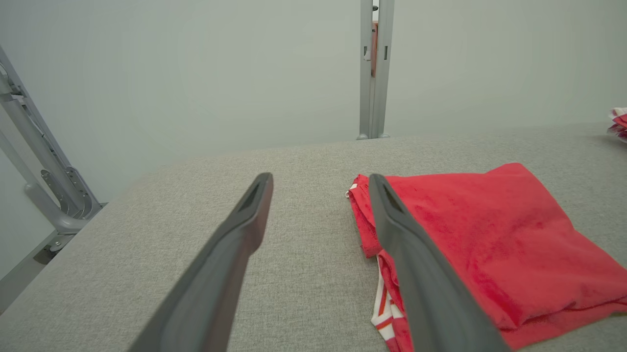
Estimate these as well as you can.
1. Find the depth of the folded red garment at <489, 229>. No need to be exact.
Approximately 21 cm
2. How much distance separates the camera from the point at <74, 209>? No need to be exact.
Approximately 84 cm
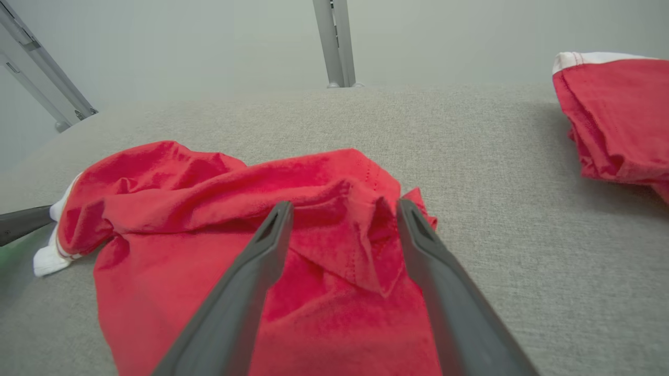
3. Find the depth of the point at <230, 300>. No need to be exact.
Approximately 7 cm
4. How much distance separates the camera from the garment at <219, 209>? No need to be exact.
Approximately 16 cm
